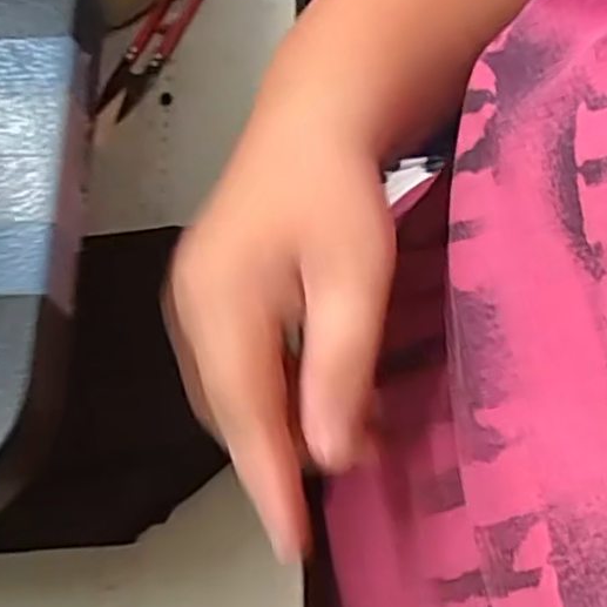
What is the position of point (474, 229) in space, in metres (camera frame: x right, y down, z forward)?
(0.057, -0.025, 0.259)

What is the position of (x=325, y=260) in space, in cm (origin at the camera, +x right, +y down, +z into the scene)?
(0.7, -1.3, 23.7)

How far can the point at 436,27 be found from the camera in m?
0.296

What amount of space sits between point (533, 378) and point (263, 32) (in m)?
0.301

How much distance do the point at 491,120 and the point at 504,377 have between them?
87mm

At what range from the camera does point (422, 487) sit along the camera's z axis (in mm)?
292

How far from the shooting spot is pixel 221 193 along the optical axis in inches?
9.64

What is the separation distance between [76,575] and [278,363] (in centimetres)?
18.0

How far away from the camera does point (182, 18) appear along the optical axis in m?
0.457

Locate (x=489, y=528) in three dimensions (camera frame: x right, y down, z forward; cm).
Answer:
(5.6, 6.7, 23.9)

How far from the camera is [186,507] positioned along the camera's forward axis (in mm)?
356

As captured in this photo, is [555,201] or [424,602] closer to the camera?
[555,201]

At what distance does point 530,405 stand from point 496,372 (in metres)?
0.015

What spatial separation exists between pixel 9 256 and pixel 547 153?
0.514ft

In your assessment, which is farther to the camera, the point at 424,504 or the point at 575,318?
the point at 424,504

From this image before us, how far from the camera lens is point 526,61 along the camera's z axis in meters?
0.260

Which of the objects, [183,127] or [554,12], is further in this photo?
[183,127]

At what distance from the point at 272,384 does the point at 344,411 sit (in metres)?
0.023

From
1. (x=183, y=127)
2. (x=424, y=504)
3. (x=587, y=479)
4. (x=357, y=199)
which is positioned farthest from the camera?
(x=183, y=127)

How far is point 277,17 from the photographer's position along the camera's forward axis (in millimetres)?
456

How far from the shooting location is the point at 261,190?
0.241 metres

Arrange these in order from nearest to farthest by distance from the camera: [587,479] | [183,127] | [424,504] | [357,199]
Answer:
1. [587,479]
2. [357,199]
3. [424,504]
4. [183,127]

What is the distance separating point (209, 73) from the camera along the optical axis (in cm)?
44.7
